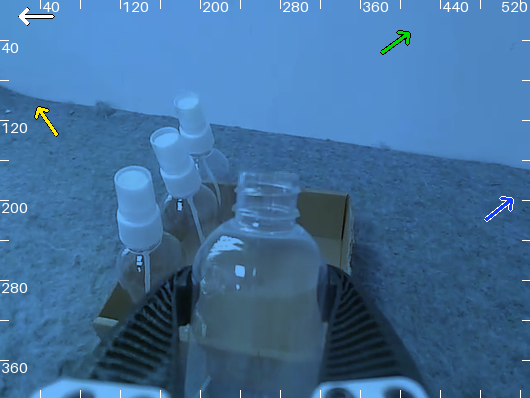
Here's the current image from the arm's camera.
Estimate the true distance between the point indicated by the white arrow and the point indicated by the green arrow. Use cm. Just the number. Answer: 51.7
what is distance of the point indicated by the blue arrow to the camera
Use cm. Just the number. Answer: 39.2
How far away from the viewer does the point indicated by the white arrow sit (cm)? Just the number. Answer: 52.9
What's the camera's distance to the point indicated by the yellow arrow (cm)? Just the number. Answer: 59.2
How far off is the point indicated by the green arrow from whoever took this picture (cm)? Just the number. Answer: 38.7
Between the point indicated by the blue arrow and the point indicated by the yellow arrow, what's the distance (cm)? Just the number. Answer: 65.8
